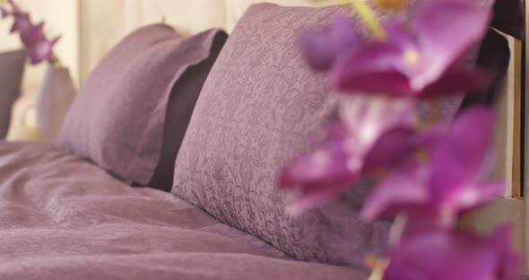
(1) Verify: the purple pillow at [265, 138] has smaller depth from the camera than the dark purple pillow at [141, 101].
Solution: Yes
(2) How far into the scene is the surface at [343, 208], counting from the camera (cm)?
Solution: 181.3 cm
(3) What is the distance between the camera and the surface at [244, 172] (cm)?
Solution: 204.1 cm
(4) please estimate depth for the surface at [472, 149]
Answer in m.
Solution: 0.966 m
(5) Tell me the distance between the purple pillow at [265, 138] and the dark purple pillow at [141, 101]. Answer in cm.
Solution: 120.1 cm
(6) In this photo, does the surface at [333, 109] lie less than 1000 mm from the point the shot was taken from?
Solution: No
